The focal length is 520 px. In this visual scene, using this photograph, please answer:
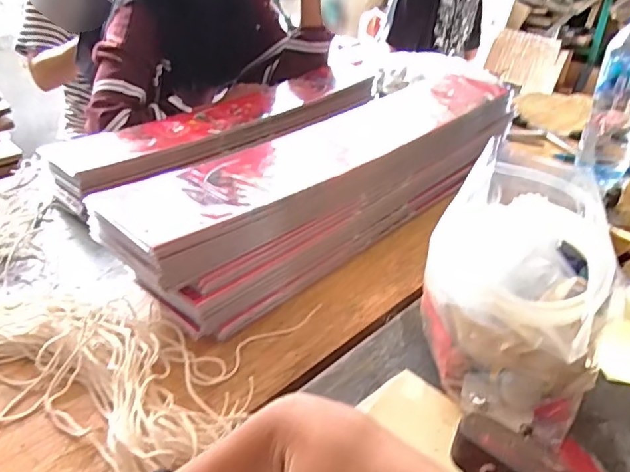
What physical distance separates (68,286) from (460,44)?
5.435 ft

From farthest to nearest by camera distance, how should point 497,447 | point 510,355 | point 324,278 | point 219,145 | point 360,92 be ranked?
point 360,92 → point 219,145 → point 324,278 → point 510,355 → point 497,447

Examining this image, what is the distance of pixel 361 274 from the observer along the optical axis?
1.785 ft

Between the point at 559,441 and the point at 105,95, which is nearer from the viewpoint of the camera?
the point at 559,441

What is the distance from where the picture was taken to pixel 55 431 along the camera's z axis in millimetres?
373

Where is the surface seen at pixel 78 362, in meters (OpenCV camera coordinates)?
(-0.183, 0.098, 0.404)

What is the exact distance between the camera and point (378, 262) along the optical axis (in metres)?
0.562

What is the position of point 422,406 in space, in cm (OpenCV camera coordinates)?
(8.1, 12.8, 39.2)

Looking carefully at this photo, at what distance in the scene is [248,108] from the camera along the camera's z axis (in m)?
0.836

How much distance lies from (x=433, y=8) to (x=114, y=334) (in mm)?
1587

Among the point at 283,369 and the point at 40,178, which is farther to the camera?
the point at 40,178

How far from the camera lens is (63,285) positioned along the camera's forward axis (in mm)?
537

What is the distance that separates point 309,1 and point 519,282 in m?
0.778

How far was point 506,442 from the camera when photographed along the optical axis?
0.910 feet

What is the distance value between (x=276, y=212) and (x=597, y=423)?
304 mm

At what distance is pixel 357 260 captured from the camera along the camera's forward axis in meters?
0.564

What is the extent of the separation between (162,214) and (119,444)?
225mm

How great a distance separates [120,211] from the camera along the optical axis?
1.536 feet

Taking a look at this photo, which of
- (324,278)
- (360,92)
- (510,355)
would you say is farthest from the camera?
(360,92)

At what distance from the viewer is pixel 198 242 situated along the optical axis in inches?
16.42

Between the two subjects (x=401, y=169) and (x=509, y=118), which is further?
(x=509, y=118)

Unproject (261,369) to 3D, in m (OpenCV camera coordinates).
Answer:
(-0.044, 0.109, 0.427)

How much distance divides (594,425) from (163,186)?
41.5cm
